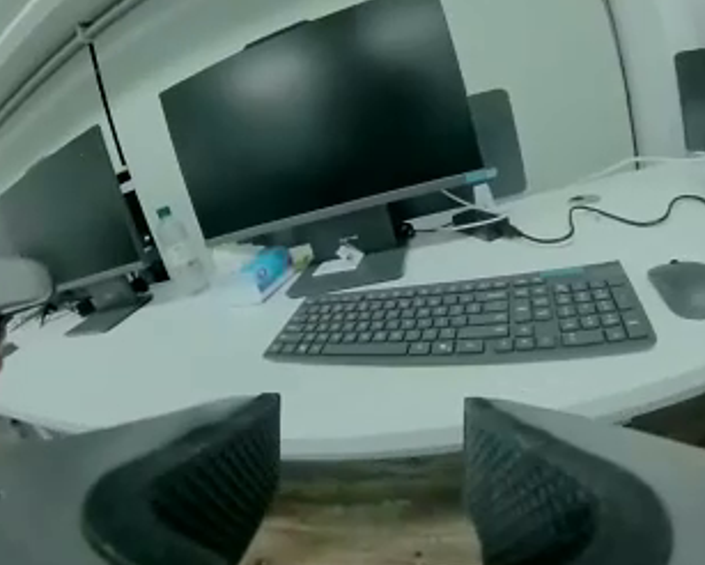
<question>What is the depth value of the spot at x=375, y=421? No need to be exact. Use a full sentence.</question>
<answer>From the lens, the spot at x=375, y=421 is about 295 mm away.</answer>
<question>Give the depth of the spot at x=95, y=37 relative to the camera. No need to be exact. Use a full sentence.</question>
<answer>Along the camera's viewing axis, the spot at x=95, y=37 is 980 mm out.</answer>
<question>Estimate depth: the spot at x=563, y=65. No need to be exact. Use a full sentence.</question>
<answer>Judging by eye, the spot at x=563, y=65 is 754 mm from the camera.</answer>
<question>camera to the spot at x=492, y=86 distance pls
No need to be exact. Use a full sentence.</question>
<answer>The camera is separated from the spot at x=492, y=86 by 831 mm.</answer>
<question>Please report the distance between the lens and the spot at x=60, y=331. No need to be exact. Use a full sentence.</question>
<answer>Relative to the camera, the spot at x=60, y=331 sits at a depth of 862 mm.</answer>
